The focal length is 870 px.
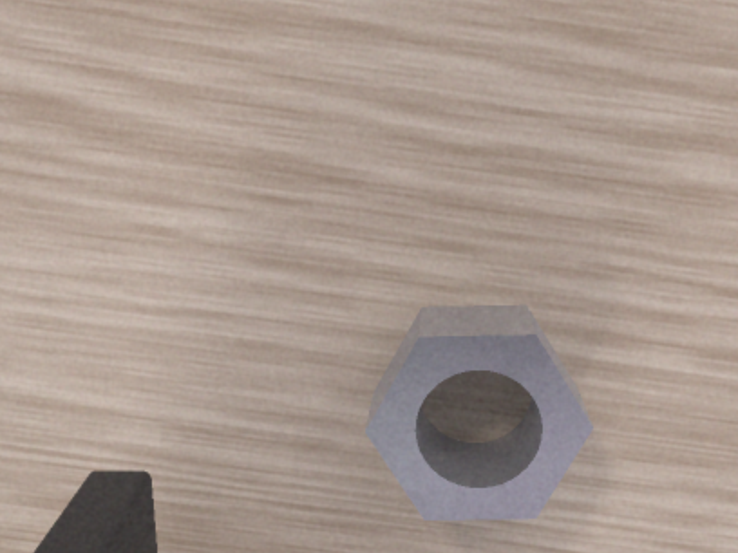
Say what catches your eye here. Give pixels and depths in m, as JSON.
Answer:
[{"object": "nut", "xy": [487, 467], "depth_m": 0.150}]

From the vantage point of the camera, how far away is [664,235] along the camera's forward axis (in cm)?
14.7

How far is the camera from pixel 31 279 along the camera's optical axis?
159 mm

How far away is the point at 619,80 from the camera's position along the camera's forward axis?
141mm

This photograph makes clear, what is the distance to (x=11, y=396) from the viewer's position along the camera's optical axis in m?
0.165

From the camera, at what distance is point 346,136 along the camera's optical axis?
0.484 ft

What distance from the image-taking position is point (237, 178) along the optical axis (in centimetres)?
15.1

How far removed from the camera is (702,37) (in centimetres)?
13.8

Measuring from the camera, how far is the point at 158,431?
6.46 inches

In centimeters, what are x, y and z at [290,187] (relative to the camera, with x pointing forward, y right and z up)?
(15.1, -1.3, 1.5)
